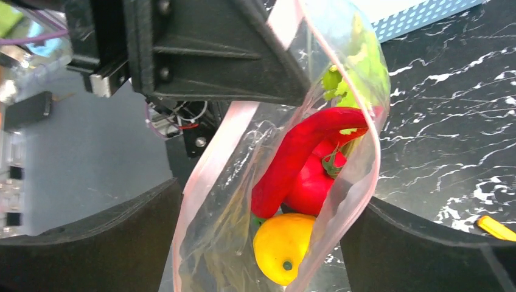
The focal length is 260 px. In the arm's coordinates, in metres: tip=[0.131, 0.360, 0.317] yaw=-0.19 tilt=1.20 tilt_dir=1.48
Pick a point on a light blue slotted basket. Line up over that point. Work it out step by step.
Light blue slotted basket: at (427, 12)
Going straight down, the gripper lands at: (301, 216)
Error right in the picture ~ 0.225 m
Error up in the picture ~ 0.305 m
Picture right, in the arm's axes = (cos(yaw), sin(yaw)) = (cos(-0.19), sin(-0.19)) = (0.982, -0.189)
Picture up, in the arm's axes = (-sin(yaw), cos(yaw)) = (0.189, 0.982)
Move = error right * picture right + error up * picture up = 0.225 * (0.982, -0.189) + 0.305 * (0.189, 0.982) = (0.279, 0.257) m
Target = tip + move = (0.131, 0.360) + (0.279, 0.257) = (0.410, 0.617) m
Distance to move = sqrt(0.279**2 + 0.257**2) = 0.379 m
Already lined up (within 0.02 m)? 0.379 >= 0.02, so no
